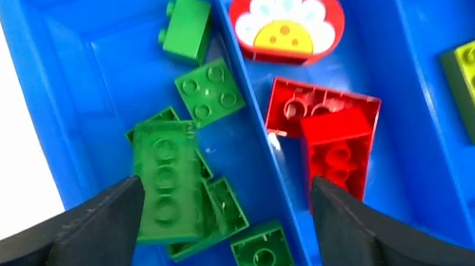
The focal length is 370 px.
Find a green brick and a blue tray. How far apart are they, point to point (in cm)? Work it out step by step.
Green brick: at (207, 90), depth ~ 21.3 cm
Blue tray: at (83, 14), depth ~ 19.2 cm
Offset in the image plane ~ 7.3 cm
Depth offset = 21.3 - 19.2 = 2.1 cm
Total distance = sqrt(offset in the image plane**2 + depth offset**2) = sqrt(7.3**2 + 2.1**2) = 7.6 cm
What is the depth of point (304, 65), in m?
0.230
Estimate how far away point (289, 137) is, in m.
0.231
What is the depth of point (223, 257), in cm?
23.1
